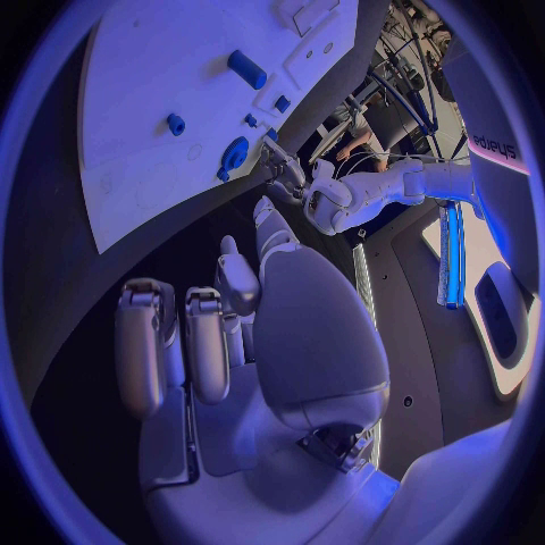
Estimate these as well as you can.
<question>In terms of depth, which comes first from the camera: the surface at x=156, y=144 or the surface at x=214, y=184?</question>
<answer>the surface at x=156, y=144</answer>
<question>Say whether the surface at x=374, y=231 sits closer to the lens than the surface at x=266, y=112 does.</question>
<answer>no</answer>
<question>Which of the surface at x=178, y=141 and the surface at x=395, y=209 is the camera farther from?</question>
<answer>the surface at x=395, y=209</answer>
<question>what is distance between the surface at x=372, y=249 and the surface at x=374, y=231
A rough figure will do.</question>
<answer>387mm</answer>
